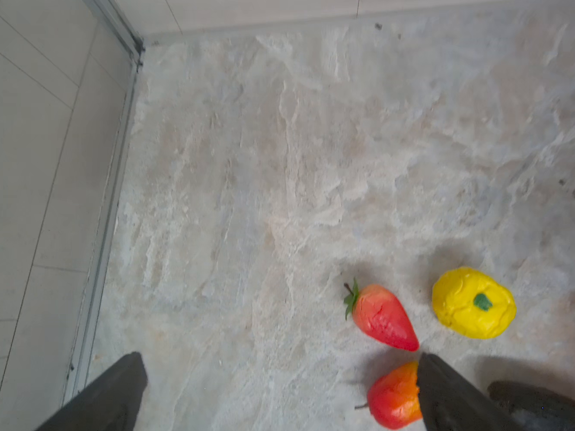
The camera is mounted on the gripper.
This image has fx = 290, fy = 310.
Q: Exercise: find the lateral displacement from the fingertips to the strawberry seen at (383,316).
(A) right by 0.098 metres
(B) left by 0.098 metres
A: A
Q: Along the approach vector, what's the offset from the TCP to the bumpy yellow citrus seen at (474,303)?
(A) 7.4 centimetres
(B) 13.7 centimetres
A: B
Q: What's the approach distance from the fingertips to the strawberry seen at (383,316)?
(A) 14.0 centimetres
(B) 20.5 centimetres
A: A
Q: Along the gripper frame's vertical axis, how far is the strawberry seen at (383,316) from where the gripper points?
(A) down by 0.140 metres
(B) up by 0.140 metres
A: A
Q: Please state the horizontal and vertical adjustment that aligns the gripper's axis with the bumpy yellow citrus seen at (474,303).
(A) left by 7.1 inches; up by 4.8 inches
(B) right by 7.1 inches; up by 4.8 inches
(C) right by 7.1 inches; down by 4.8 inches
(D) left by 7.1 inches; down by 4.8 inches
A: C
